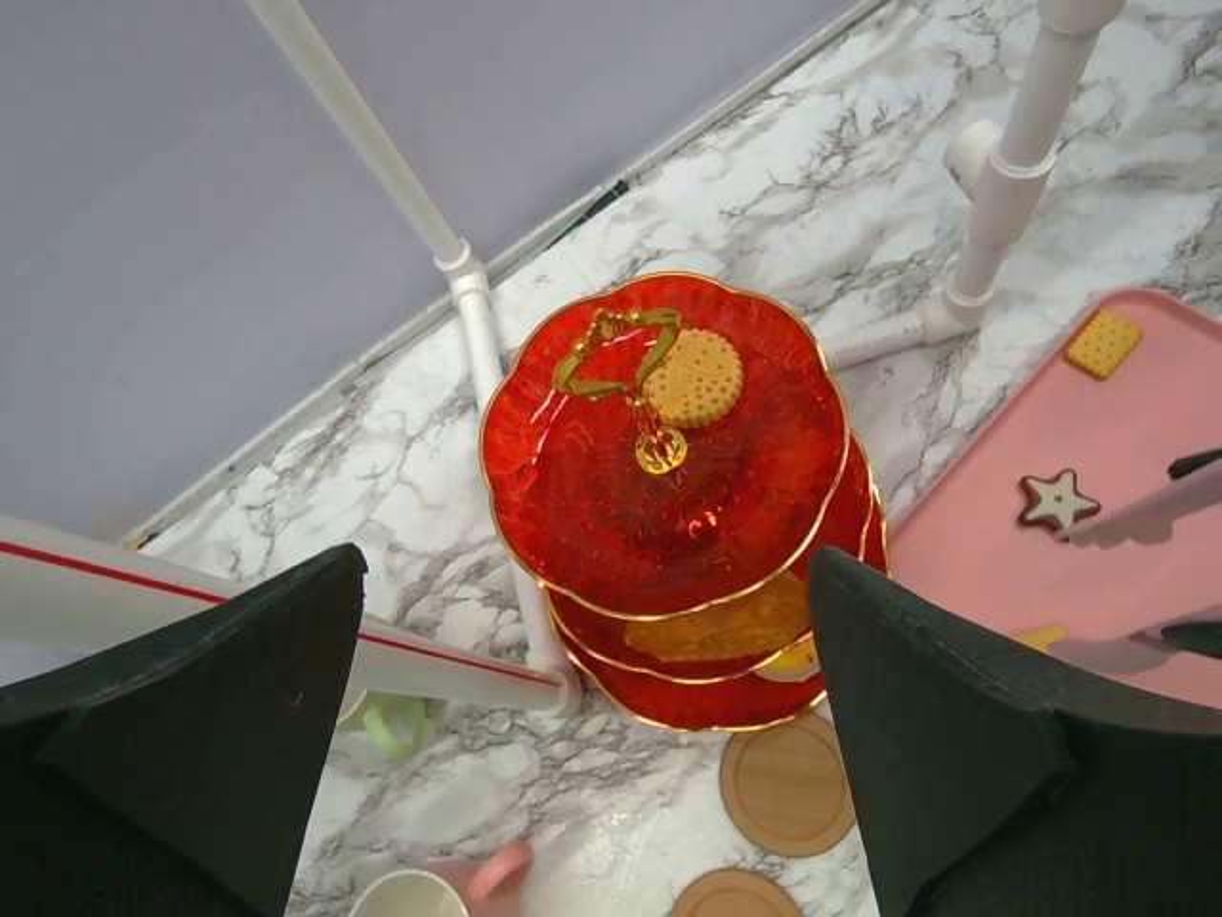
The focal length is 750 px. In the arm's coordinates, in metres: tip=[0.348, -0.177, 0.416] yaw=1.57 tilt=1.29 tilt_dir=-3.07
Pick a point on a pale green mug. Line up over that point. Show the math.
Pale green mug: at (392, 723)
Spot straight below the gripper: (736, 717)
Offset right in the image ≈ -0.221 m
Offset up in the image ≈ -0.002 m
Image right, in the arm's axes = (cos(yaw), sin(yaw)) = (cos(1.57), sin(1.57)) = (0.001, 1.000)
Image up, in the arm's axes = (-sin(yaw), cos(yaw)) = (-1.000, 0.001)
Move = offset right × image right + offset up × image up = -0.221 × (0.001, 1.000) + (-0.002) × (-1.000, 0.001) = (0.002, -0.221) m
New position = tip + move = (0.348, -0.177) + (0.002, -0.221) = (0.350, -0.398) m
Distance to move = √(0.002² + (-0.221)²) = 0.221 m
Lined up before the move (within 0.02 m)? 0.221 ≥ 0.02, so no
